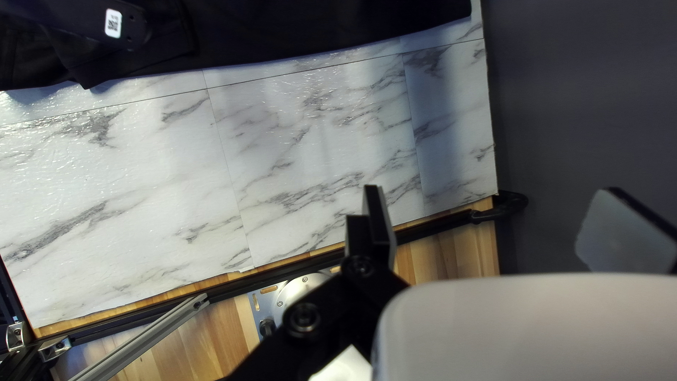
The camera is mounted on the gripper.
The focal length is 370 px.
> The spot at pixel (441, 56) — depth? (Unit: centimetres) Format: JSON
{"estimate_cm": 61.0}
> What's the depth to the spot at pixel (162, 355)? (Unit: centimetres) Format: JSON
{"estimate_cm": 57.0}
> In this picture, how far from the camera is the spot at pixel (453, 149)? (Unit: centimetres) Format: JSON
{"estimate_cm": 64.6}
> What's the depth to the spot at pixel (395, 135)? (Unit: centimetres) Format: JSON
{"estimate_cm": 61.2}
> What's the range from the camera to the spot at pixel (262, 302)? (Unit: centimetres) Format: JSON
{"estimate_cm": 59.6}
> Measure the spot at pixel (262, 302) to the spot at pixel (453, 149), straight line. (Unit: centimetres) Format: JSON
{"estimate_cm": 41.2}
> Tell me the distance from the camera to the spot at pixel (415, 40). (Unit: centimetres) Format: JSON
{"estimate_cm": 59.3}
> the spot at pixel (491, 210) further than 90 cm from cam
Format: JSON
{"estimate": false}
